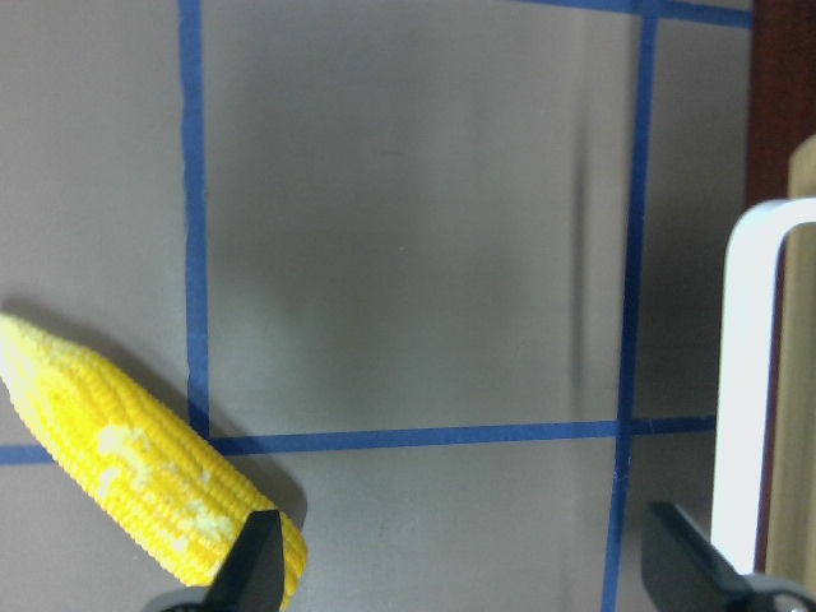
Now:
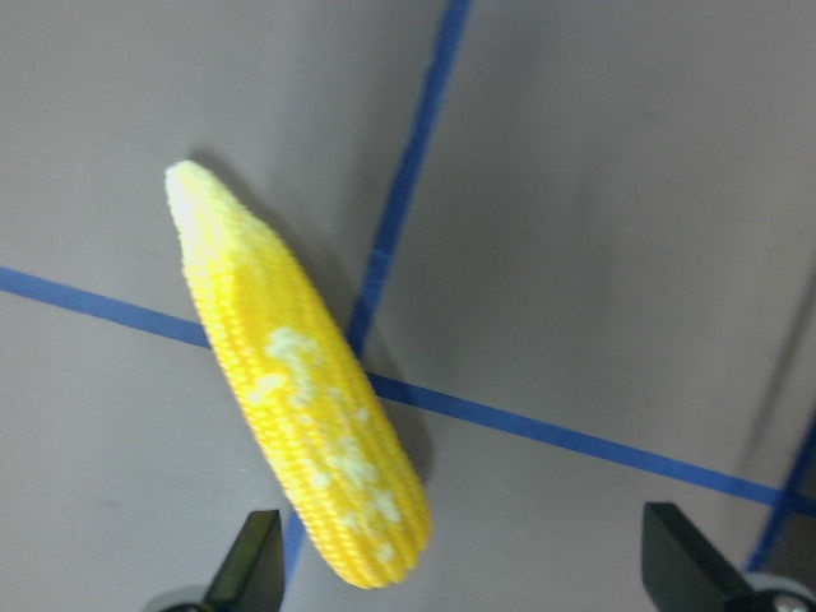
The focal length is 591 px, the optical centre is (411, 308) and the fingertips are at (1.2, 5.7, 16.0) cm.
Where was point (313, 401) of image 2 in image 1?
[153, 480]
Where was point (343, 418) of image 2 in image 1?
[186, 486]
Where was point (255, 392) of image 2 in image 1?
[100, 487]
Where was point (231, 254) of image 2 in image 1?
[44, 380]
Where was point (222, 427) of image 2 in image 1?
[100, 527]
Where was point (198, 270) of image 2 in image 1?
[21, 403]
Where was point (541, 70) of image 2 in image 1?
[275, 146]
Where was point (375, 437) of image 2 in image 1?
[224, 492]
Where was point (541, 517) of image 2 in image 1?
[418, 510]
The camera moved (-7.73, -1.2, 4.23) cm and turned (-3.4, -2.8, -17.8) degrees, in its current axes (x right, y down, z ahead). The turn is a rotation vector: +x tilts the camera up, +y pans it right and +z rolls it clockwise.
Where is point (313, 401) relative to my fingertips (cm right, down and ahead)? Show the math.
Same point in image 1: (153, 480)
Lens distortion: small
Corrected for the turn = (153, 480) rotated by (3.4, 2.8, 17.8) degrees = (156, 361)
Disparity in x = 156 - 313 = -157 px
Pixels from centre = 156 - 411 = -255 px
Depth = (focal length * move right - pixels from centre * move ahead) / disparity = (591 * (-7.73) - (-255) * 4.23) / (-157) = (-4568.43 - (-1078.65)) / (-157) = -3489.78 / (-157) = 22.2 cm
Right of the camera = (x - centre x) * depth / focal length = (313 - 411) * 22.2 / 591 = -3.7 cm
Down from the camera = (y - centre y) * depth / focal length = (401 - 308) * 22.2 / 591 = 3.5 cm
Offset = (right, down, depth) - fingertips = (-3.7, 3.5, 22.2) - (1.2, 5.7, 16.0) = (-4.9, -2.2, 6.2) cm
If I closed now, would that point be between the fingertips? no
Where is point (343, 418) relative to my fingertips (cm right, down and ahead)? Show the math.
Same point in image 1: (186, 486)
Lens distortion: small
Corrected for the turn = (186, 486) rotated by (3.4, 2.8, 17.8) degrees = (184, 376)
Disparity in x = 184 - 343 = -159 px
Pixels from centre = 184 - 411 = -227 px
Depth = (focal length * move right - pixels from centre * move ahead) / disparity = (591 * (-7.73) - (-227) * 4.23) / (-159) = (-4568.43 - (-960.21)) / (-159) = -3608.22 / (-159) = 22.7 cm
Right of the camera = (x - centre x) * depth / focal length = (343 - 411) * 22.7 / 591 = -2.6 cm
Down from the camera = (y - centre y) * depth / focal length = (418 - 308) * 22.7 / 591 = 4.2 cm
Offset = (right, down, depth) - fingertips = (-2.6, 4.2, 22.7) - (1.2, 5.7, 16.0) = (-3.8, -1.5, 6.7) cm
If I closed now, would that point be between the fingertips? no
